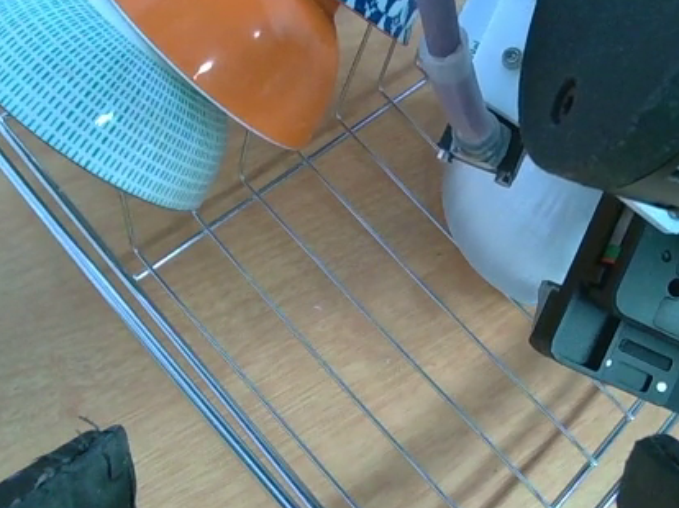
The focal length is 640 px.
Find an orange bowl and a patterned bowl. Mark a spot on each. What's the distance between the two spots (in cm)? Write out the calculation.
Orange bowl: pixel (222, 9), depth ≈ 22.5 cm
Patterned bowl: pixel (43, 43), depth ≈ 20.7 cm
Offset across the image ≈ 5.7 cm
Depth offset = 22.5 − 20.7 = 1.8 cm
Straight-line distance = √(offset across the image² + depth offset²) = √(5.7² + 1.8²) = 6.0 cm
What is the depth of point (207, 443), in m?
0.28
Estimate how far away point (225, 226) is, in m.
0.33
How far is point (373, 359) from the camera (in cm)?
30.8
